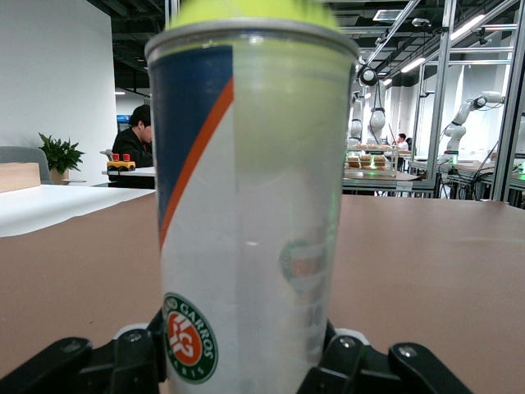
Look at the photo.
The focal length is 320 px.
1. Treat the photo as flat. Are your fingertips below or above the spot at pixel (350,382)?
above
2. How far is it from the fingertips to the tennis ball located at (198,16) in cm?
about 13.8 centimeters
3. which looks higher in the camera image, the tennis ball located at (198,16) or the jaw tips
the tennis ball located at (198,16)
